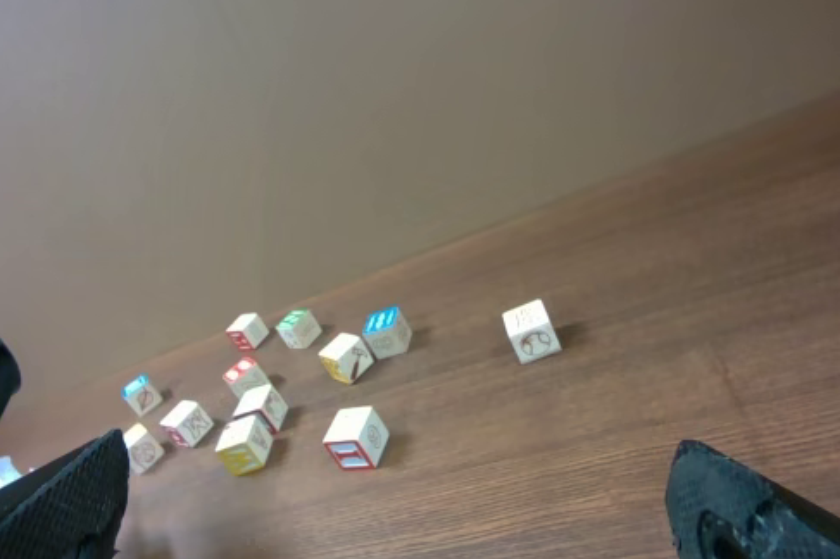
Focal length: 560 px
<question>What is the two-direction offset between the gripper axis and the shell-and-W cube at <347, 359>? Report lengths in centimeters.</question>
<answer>4.5 cm left, 20.2 cm down</answer>
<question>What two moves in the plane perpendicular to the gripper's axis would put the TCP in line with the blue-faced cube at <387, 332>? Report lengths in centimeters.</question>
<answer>1.2 cm left, 18.0 cm down</answer>
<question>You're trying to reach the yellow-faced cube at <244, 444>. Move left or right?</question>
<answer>Left</answer>
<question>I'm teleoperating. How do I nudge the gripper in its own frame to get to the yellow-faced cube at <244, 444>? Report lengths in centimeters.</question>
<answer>11.9 cm left, 23.1 cm down, 25.5 cm forward</answer>
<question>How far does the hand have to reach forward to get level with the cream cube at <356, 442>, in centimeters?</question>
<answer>Approximately 21.1 cm</answer>
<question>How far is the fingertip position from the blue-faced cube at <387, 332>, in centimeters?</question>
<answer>Approximately 38.0 cm</answer>
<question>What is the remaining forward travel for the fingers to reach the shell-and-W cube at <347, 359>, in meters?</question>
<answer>Approximately 0.324 m</answer>
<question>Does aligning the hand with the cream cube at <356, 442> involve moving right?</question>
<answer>Nope</answer>
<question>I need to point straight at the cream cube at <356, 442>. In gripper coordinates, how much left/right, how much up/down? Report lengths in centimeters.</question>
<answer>2.9 cm left, 18.8 cm down</answer>
